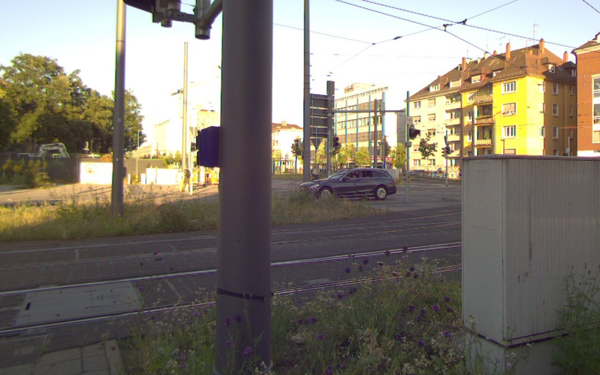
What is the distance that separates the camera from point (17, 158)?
4009 centimetres

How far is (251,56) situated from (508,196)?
165cm

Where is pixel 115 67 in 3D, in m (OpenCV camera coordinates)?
(-4.64, -2.93, 11.87)

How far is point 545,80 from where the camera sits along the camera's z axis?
2581 inches

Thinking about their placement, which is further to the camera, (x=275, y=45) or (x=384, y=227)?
(x=384, y=227)

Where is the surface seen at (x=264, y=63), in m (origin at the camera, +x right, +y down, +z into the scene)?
(-0.18, -0.61, 2.32)

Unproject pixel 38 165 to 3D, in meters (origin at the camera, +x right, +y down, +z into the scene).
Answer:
(-19.30, -1.65, 35.71)

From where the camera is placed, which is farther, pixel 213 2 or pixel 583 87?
pixel 583 87

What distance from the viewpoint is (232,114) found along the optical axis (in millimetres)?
2236

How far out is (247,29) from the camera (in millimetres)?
2205

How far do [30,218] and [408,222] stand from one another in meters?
9.31

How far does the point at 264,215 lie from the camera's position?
11953 millimetres

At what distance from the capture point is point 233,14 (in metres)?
2.17

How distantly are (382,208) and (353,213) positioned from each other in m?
1.72

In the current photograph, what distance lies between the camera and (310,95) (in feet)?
97.5

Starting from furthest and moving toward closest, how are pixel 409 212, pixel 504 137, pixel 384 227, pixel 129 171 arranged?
1. pixel 504 137
2. pixel 129 171
3. pixel 409 212
4. pixel 384 227

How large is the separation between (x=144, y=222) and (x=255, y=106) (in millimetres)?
8985

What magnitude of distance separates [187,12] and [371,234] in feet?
23.1

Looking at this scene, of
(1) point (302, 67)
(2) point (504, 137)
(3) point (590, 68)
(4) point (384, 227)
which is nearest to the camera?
(4) point (384, 227)

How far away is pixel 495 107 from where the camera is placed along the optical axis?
68.1 metres

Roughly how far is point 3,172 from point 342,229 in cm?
3945

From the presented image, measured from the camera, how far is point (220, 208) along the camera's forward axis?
1395 cm

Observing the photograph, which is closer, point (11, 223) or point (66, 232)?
point (66, 232)
